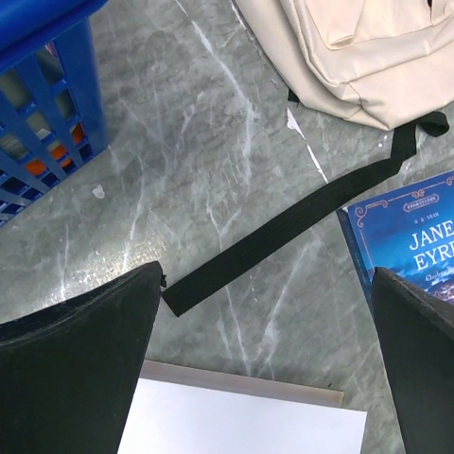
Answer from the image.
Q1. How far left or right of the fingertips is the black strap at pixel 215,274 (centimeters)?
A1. 4.9 cm to the left

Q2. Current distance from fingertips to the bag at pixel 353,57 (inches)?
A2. 9.9 in

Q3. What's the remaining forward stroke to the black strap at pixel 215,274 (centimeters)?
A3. 8.6 cm

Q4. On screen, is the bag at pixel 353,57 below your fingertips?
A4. no

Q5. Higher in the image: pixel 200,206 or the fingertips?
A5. pixel 200,206

